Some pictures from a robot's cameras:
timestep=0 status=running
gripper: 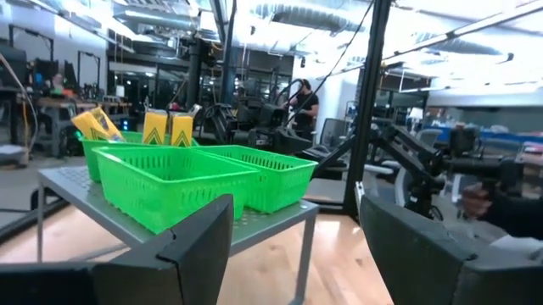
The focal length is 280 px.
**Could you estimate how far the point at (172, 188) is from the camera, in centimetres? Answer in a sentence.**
Seen from the camera, the point at (172, 188) lies at a depth of 22 centimeters.

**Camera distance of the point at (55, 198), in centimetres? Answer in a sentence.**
Measured from the camera, the point at (55, 198) is 63 centimeters away.

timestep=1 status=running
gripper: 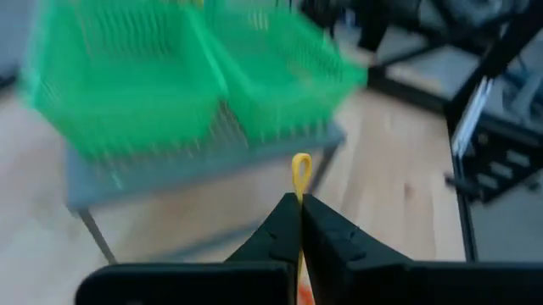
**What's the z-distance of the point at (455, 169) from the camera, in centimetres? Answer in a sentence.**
By my estimate, the point at (455, 169) is 52 centimeters from the camera.

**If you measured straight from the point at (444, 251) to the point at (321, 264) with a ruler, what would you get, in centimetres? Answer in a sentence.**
Measured in 3D, the distance from the point at (444, 251) to the point at (321, 264) is 41 centimeters.

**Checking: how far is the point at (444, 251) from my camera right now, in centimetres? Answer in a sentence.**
In this image, the depth of the point at (444, 251) is roughly 39 centimeters.

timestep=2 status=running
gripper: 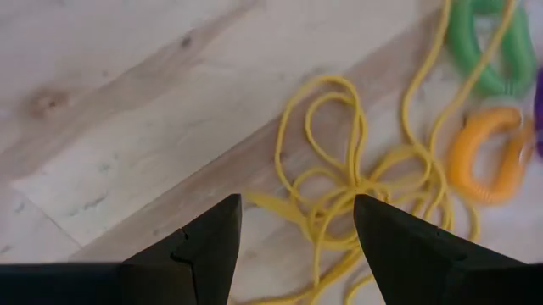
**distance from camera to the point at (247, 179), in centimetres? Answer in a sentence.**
The estimated depth of the point at (247, 179) from the camera is 13 centimeters.

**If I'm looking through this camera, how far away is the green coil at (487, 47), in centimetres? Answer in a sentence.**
Along the camera's viewing axis, the green coil at (487, 47) is 14 centimeters out.

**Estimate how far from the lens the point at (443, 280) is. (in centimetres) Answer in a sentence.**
Looking through the camera, the point at (443, 280) is about 6 centimeters away.

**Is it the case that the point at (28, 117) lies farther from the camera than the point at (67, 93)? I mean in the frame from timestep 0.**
no

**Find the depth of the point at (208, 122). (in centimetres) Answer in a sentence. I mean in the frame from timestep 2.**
The estimated depth of the point at (208, 122) from the camera is 12 centimeters.

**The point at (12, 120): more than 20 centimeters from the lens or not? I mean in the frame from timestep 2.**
no

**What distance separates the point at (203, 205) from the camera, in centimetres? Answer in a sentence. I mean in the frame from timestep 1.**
Relative to the camera, the point at (203, 205) sits at a depth of 36 centimeters.

